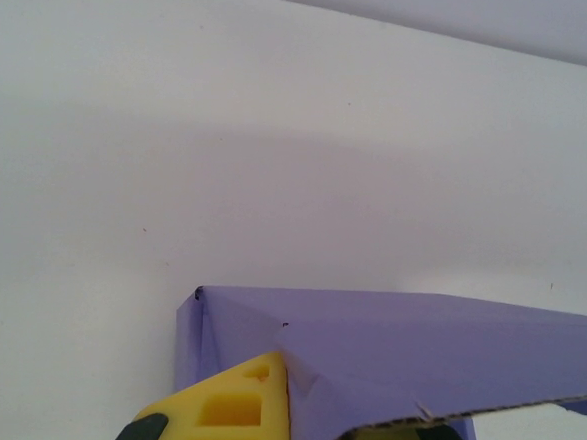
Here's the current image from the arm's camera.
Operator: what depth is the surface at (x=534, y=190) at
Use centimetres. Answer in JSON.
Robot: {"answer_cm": 36.6}
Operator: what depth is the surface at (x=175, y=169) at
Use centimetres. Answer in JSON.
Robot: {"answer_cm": 25.1}
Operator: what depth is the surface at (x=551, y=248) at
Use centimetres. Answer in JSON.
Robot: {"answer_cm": 34.4}
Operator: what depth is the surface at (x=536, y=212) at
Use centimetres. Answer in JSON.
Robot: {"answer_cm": 35.5}
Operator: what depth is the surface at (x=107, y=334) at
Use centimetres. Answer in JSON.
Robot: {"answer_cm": 20.2}
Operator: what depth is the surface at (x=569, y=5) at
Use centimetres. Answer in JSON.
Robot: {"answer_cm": 39.4}
